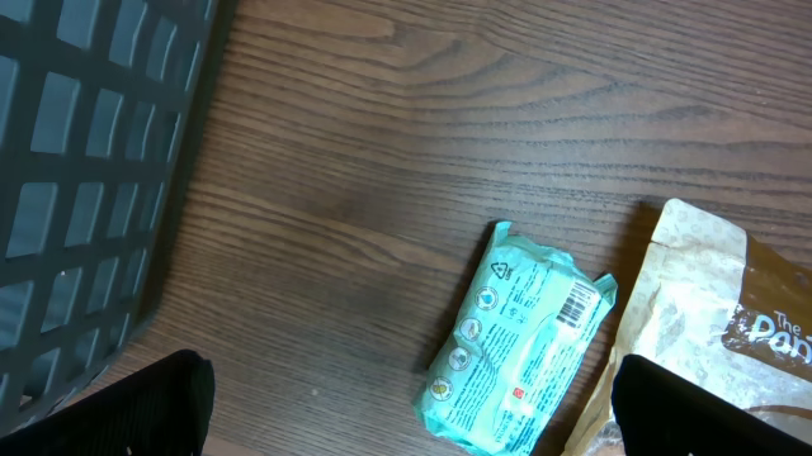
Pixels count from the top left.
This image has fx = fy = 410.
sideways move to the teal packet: 5.3 centimeters right
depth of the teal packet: 22.8 centimeters
